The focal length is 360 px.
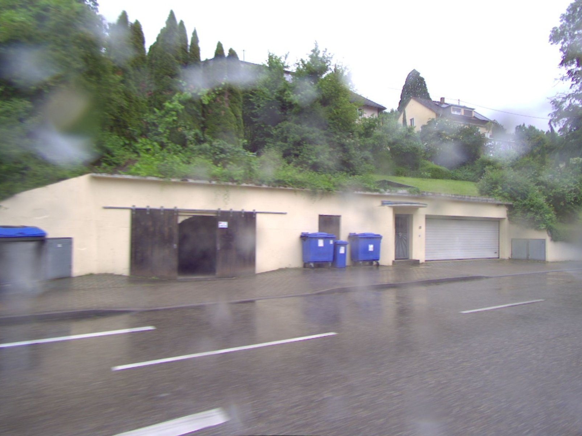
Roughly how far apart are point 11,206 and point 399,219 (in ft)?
48.4

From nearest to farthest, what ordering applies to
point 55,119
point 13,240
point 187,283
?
point 13,240
point 187,283
point 55,119

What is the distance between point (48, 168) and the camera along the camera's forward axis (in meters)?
9.80

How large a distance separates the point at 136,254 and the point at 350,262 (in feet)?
27.6

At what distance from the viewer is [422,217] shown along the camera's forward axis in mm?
17067

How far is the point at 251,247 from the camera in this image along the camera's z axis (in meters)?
13.3

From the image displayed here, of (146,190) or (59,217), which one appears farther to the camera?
(146,190)

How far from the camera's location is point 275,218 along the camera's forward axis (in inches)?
543

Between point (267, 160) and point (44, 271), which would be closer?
point (44, 271)

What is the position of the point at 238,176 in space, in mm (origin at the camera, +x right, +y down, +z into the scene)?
(-1937, -1442, 13004)

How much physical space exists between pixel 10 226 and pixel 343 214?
11205 mm

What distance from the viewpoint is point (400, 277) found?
11.7 meters

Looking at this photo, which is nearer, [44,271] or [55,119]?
[44,271]

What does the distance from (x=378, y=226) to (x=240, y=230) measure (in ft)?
20.4

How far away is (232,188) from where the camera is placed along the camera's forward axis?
514 inches

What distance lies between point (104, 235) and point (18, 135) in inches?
143

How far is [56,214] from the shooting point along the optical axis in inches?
391

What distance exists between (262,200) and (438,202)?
30.2 feet

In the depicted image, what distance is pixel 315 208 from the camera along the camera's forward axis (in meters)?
14.5

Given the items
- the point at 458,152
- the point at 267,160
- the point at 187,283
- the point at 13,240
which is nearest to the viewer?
the point at 13,240

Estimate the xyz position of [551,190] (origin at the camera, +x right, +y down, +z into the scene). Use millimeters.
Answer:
(15627, -1568, 21910)

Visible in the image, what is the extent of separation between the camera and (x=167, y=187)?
12.0 m

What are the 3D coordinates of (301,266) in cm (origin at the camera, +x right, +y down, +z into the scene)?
(39, 181, 1390)
